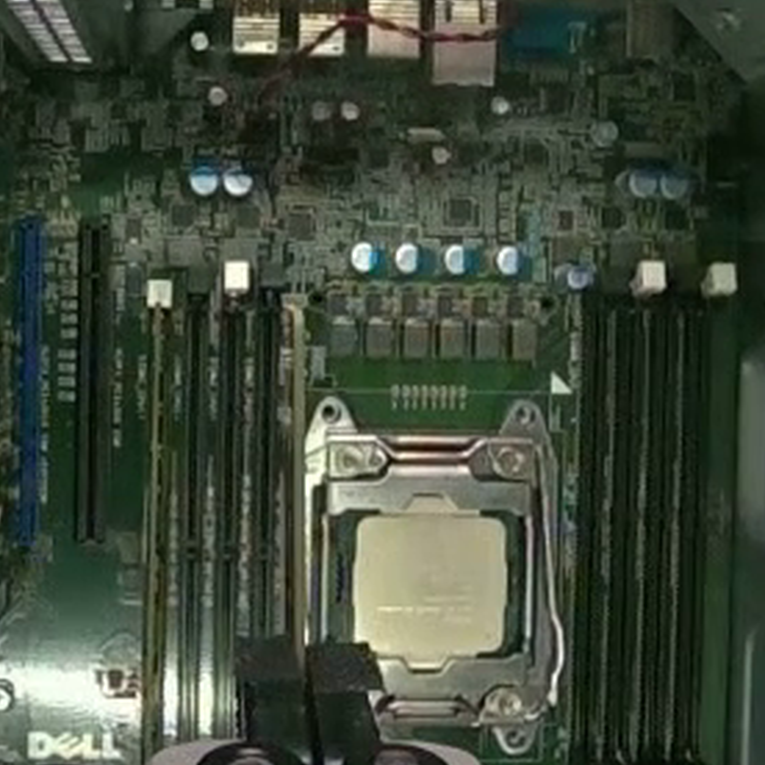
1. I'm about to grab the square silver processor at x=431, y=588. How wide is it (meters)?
0.044
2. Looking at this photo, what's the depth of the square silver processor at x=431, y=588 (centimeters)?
30.9
